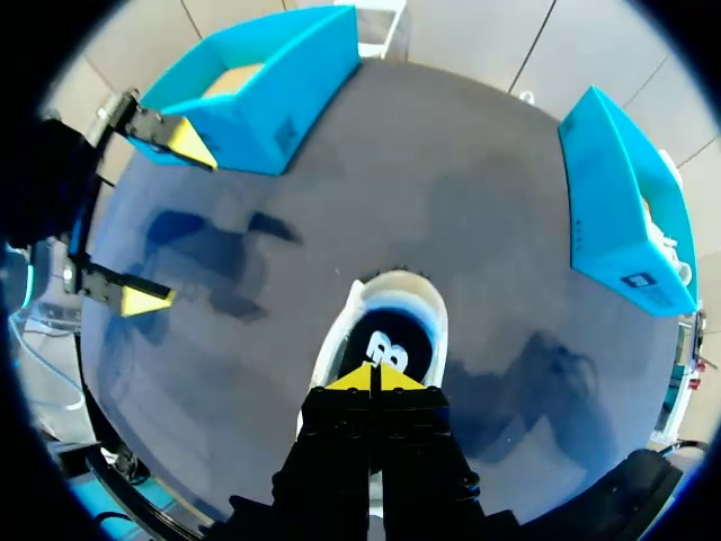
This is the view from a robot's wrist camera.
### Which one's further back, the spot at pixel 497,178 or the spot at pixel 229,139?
Of the spot at pixel 497,178 and the spot at pixel 229,139, the camera is farther from the spot at pixel 497,178.

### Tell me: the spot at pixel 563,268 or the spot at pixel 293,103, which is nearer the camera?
Of the spot at pixel 563,268 and the spot at pixel 293,103, the camera is closer to the spot at pixel 293,103.

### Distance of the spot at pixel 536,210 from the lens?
Along the camera's viewing axis, the spot at pixel 536,210 is 10.3 in out.

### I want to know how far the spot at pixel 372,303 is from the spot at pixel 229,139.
Taking depth into account, the spot at pixel 372,303 and the spot at pixel 229,139 are 9.7 in apart.

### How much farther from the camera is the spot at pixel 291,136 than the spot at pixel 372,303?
The difference in camera distance, the spot at pixel 291,136 minus the spot at pixel 372,303, is 4.2 in.

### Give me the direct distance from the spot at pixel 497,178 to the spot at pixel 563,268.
The spot at pixel 497,178 and the spot at pixel 563,268 are 6.0 in apart.

